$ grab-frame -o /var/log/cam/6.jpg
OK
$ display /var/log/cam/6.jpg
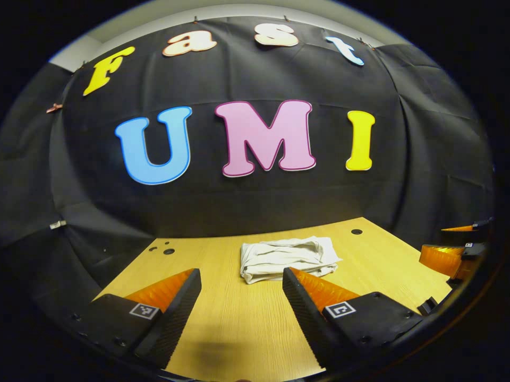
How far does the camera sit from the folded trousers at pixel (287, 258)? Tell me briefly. Looks like 0.504 metres.
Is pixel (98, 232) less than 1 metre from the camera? yes
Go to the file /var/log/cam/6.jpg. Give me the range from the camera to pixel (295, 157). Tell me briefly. It's roughly 0.605 metres from the lens.
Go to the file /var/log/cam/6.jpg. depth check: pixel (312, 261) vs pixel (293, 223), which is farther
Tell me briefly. pixel (293, 223)
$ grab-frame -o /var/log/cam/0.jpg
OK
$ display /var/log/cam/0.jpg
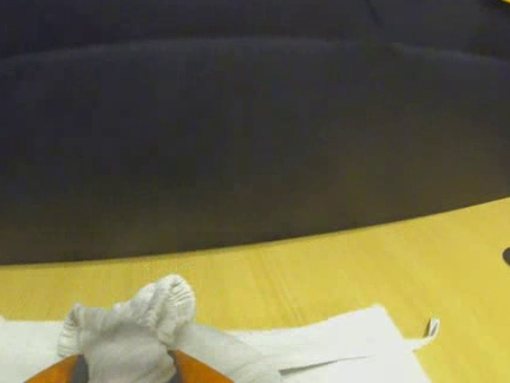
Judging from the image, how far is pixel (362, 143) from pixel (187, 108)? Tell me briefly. approx 0.176 metres
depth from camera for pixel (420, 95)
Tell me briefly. Estimated at 0.345 metres.
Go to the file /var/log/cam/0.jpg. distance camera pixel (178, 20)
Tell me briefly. It's about 0.247 metres away.
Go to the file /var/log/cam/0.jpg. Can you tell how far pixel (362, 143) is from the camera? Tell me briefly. Depth: 0.361 metres.
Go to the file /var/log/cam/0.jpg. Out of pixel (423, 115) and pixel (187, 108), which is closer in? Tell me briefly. Pixel (187, 108) is in front.
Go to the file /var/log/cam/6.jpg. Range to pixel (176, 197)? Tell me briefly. I'd say 0.616 metres.
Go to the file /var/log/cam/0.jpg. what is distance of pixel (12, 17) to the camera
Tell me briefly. Roughly 0.204 metres from the viewpoint.
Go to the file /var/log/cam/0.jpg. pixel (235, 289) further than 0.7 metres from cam no
